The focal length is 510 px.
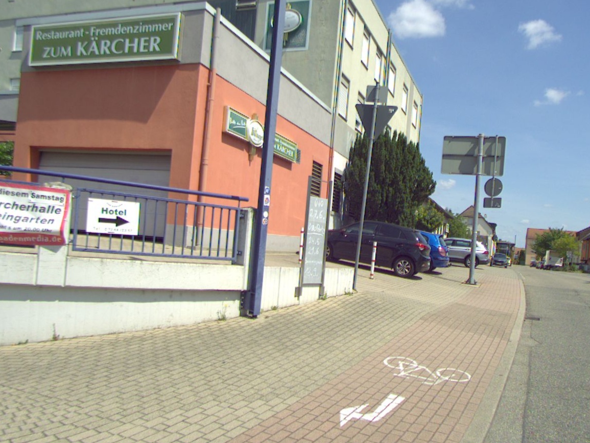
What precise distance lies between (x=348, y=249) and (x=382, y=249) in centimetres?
108

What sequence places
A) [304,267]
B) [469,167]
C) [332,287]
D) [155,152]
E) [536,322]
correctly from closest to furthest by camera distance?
[304,267] → [332,287] → [536,322] → [155,152] → [469,167]

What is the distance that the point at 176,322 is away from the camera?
22.3 feet

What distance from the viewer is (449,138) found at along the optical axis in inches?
673

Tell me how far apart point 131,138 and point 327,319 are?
23.6ft

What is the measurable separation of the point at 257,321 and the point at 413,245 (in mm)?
8756

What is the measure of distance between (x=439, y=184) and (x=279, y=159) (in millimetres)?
8046

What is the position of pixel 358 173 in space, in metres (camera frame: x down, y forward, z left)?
(-1.82, 19.98, -2.54)

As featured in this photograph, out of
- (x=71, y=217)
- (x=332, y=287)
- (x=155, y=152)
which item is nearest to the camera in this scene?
(x=71, y=217)

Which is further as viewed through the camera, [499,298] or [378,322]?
[499,298]

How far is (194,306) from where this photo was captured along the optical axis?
6998mm

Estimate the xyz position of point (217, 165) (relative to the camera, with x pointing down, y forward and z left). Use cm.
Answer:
(-129, 1238, 186)

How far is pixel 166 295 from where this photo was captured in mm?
6748

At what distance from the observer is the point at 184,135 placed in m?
11.6

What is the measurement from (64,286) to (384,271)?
10.7 metres

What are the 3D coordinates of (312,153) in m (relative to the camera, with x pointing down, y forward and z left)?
(-2.30, 17.94, -0.64)

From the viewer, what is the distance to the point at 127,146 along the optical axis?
12105 mm

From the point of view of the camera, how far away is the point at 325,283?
8770mm

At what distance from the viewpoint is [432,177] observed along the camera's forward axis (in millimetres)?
20387

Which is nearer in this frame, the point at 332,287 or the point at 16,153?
the point at 332,287

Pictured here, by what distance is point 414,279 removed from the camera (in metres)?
14.3

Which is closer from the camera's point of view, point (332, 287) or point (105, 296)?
point (105, 296)

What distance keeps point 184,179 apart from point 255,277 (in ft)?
15.9
